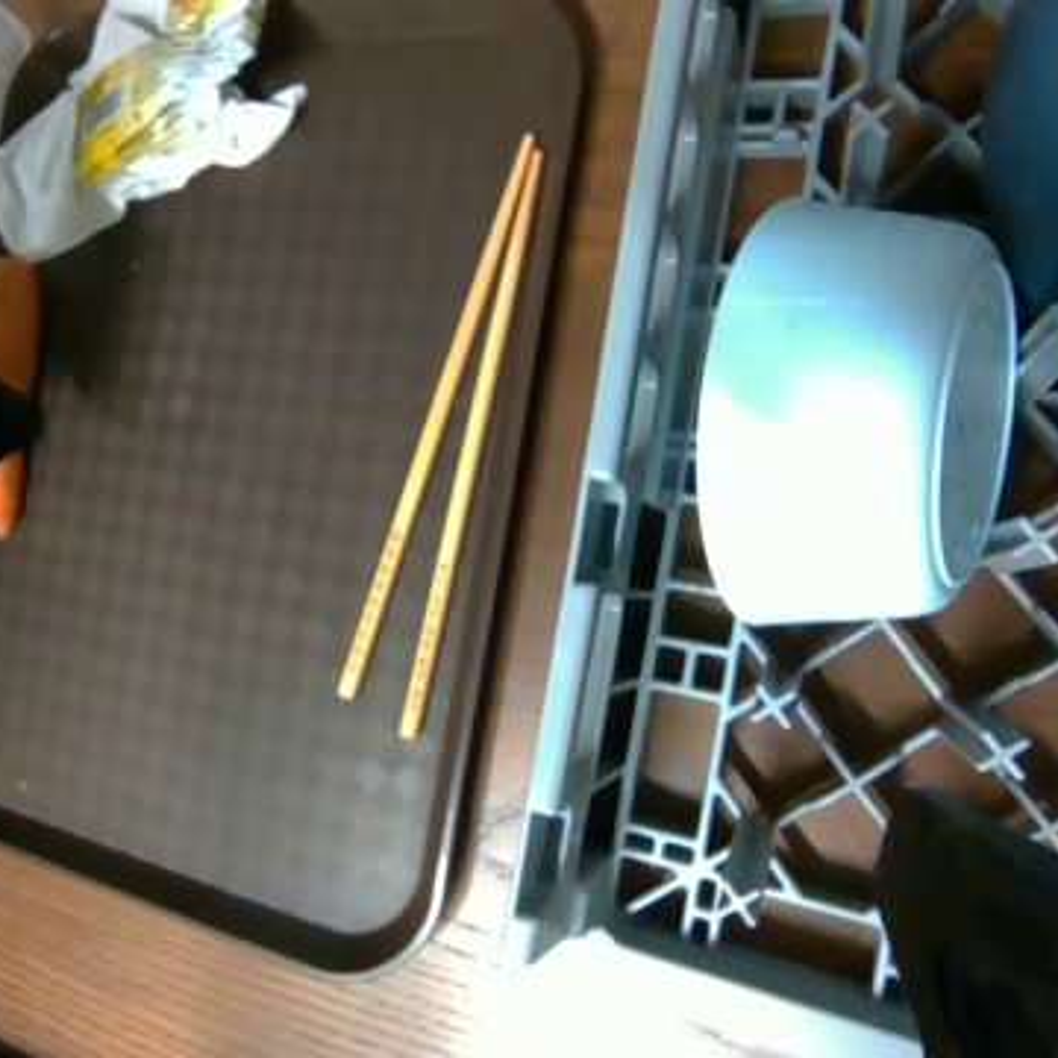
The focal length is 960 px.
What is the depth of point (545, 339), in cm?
37.8
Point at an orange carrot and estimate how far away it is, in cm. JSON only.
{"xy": [7, 283], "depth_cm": 46.0}
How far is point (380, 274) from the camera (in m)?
0.406
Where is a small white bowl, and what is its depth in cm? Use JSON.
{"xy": [856, 398], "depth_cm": 20.9}
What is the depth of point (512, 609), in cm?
37.6
